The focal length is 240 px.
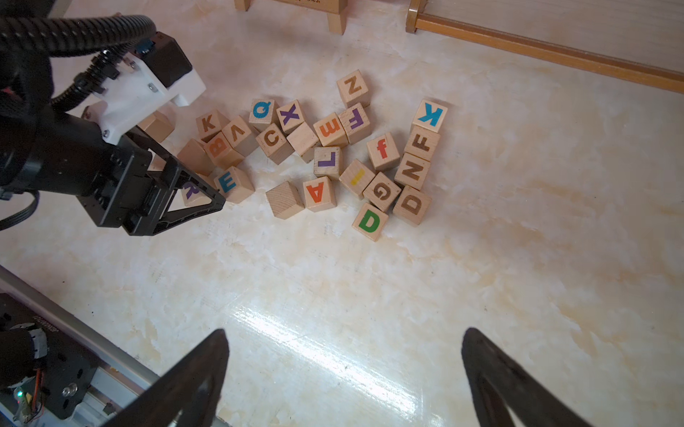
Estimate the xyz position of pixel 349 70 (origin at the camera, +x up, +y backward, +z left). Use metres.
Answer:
(0.177, -0.317, -0.009)

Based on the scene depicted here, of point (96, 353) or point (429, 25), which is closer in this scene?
point (429, 25)

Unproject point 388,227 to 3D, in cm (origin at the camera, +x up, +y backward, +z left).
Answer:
(-1.4, -28.0, -5.3)

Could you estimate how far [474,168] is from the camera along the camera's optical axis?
27.5 cm

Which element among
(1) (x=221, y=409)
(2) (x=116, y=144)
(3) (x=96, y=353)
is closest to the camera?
(2) (x=116, y=144)

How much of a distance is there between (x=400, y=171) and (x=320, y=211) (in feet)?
0.338

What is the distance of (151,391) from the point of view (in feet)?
0.216

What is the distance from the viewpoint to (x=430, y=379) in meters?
0.252

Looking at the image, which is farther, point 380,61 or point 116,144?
point 380,61

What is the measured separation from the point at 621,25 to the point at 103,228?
691mm

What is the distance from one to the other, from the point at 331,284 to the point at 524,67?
0.326 metres

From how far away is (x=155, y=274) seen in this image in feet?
1.039

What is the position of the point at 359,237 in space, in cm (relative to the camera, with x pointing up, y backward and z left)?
(-2.6, -28.4, -2.0)

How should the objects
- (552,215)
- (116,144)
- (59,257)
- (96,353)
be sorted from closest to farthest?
(116,144) → (552,215) → (96,353) → (59,257)

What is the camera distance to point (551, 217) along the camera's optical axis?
25.7 centimetres

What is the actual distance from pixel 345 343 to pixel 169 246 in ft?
0.838

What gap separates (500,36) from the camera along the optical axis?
276 mm

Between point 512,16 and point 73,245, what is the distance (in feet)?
2.129

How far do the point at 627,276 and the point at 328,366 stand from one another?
0.311 metres

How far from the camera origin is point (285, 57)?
334 millimetres

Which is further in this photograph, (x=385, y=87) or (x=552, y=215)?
(x=385, y=87)

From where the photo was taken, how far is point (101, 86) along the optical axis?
0.532 ft

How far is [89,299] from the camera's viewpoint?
0.325m
